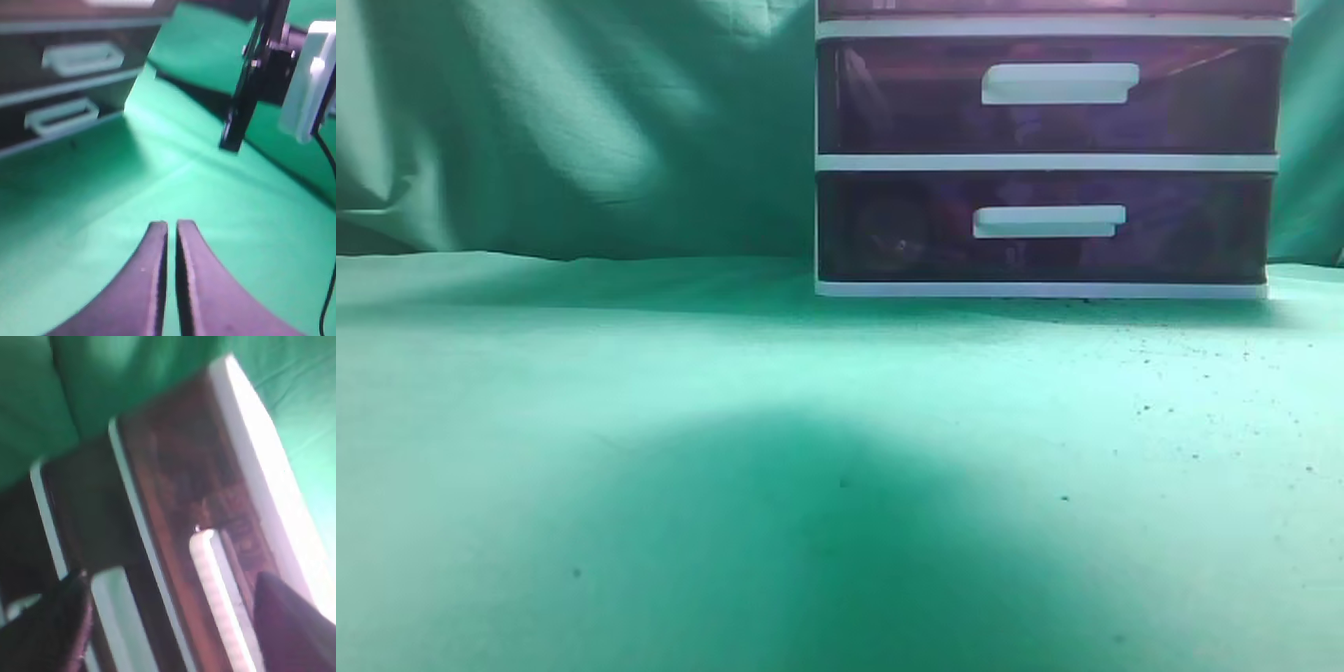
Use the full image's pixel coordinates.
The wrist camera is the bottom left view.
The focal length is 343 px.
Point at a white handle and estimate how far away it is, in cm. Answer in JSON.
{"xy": [219, 602], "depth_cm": 21.9}
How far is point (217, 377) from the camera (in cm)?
23.7
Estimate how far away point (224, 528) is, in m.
0.24
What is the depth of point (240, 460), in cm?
23.1
